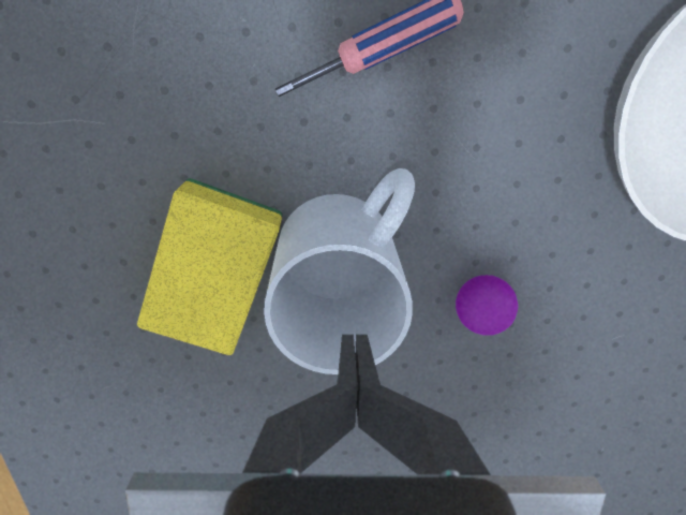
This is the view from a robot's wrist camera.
Relative to the camera, the mug @ (341, 277) sits at a depth of 344 mm.
Relative to the camera, the sponge @ (208, 266) sits at a depth of 309 mm.
Relative to the camera, the ball @ (487, 305) sits at a depth of 319 mm.
